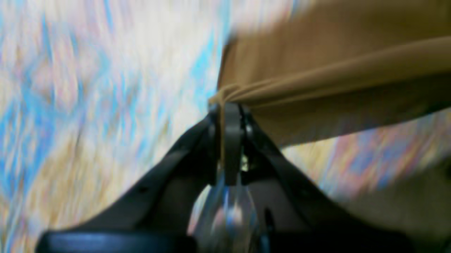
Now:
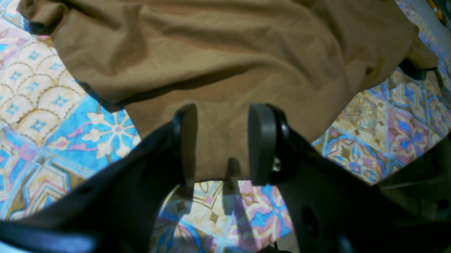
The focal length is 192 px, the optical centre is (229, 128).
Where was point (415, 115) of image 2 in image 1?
out of view
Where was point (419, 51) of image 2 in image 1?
out of view
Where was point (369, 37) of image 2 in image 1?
out of view
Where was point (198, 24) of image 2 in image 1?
out of view
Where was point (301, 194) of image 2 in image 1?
on the gripper
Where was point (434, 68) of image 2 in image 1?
out of view
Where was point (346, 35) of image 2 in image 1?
out of view
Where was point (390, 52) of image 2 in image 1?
out of view
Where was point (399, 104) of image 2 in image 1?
out of view
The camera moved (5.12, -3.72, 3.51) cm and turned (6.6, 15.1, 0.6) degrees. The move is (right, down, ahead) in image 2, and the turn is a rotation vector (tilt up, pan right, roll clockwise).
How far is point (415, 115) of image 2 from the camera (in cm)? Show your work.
Same point in image 1: out of view, so can't triangulate
Depth ≈ 31.3 cm
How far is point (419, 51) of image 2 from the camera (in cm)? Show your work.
Same point in image 1: out of view, so can't triangulate
Depth ≈ 35.1 cm
